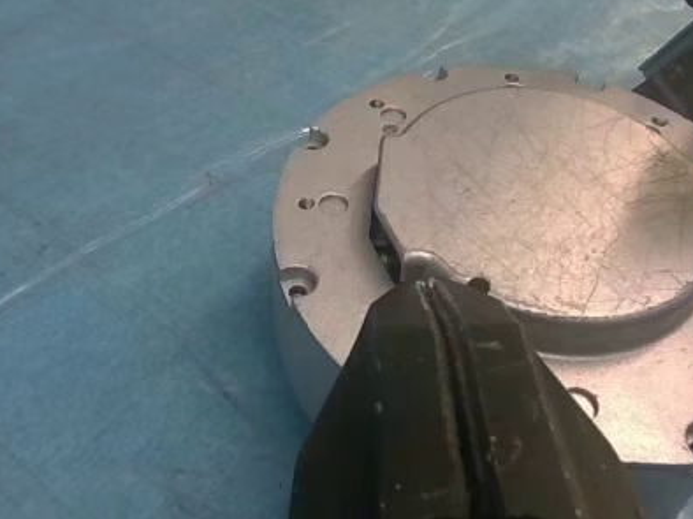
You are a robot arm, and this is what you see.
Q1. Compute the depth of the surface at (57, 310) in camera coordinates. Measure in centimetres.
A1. About 14.1 centimetres.

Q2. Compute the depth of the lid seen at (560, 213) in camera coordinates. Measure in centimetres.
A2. About 11.6 centimetres.

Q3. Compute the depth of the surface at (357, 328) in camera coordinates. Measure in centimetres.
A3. About 10.4 centimetres.

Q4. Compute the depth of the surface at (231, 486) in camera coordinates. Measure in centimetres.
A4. About 11.6 centimetres.

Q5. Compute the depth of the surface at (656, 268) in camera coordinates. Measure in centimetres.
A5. About 11.1 centimetres.

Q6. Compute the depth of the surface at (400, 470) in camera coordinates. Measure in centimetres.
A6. About 6.0 centimetres.

